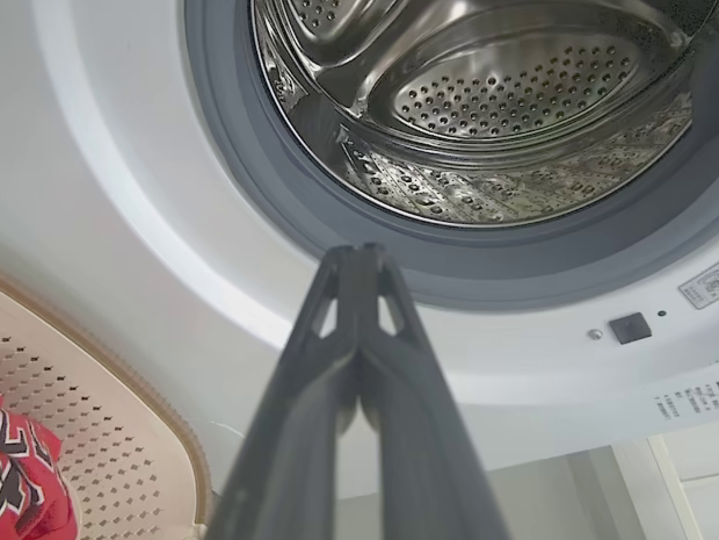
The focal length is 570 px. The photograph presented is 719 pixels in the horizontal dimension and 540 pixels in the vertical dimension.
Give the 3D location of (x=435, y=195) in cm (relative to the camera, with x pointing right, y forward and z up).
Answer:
(9.4, 70.1, 9.2)

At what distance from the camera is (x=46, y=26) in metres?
0.316

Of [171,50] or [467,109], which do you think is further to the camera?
[467,109]

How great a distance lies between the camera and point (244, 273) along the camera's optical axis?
42.8 centimetres

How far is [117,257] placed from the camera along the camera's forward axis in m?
0.415

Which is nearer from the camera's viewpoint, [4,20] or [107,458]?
[4,20]

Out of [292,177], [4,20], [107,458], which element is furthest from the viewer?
[107,458]

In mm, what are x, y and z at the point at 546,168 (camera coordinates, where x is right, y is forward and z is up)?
(231, 693, 124)

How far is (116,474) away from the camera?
0.497m

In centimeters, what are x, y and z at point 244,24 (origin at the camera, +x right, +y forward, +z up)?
(-7.1, 34.2, 15.1)

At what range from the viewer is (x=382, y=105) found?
0.726 m

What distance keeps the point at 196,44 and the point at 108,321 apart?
9.71 inches

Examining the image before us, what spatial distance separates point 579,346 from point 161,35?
0.344 metres

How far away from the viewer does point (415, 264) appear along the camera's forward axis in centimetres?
40.4

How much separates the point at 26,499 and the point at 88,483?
0.411 feet

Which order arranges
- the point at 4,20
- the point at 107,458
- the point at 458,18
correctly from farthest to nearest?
1. the point at 458,18
2. the point at 107,458
3. the point at 4,20

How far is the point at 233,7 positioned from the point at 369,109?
43.4 cm

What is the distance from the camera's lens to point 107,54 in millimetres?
336

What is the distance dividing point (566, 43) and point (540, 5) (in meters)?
0.056

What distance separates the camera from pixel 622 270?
1.183 feet

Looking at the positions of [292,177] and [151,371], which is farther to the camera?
[151,371]

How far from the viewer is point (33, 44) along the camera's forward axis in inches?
12.58

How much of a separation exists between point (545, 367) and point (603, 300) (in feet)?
0.237
